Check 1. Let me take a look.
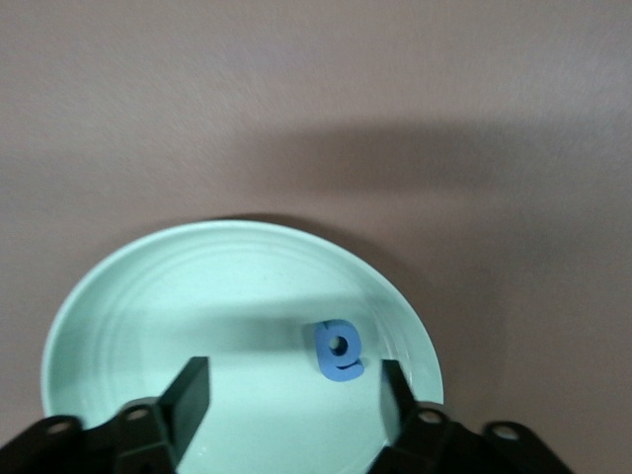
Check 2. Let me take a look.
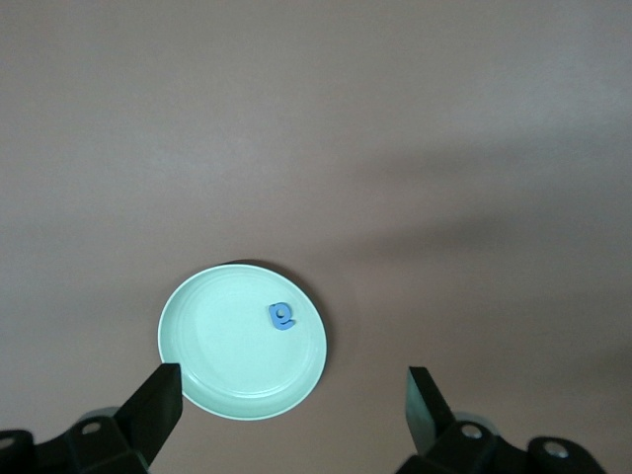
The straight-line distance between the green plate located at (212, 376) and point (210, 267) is 14.0 centimeters.
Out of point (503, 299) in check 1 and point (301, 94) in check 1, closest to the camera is point (301, 94) in check 1.
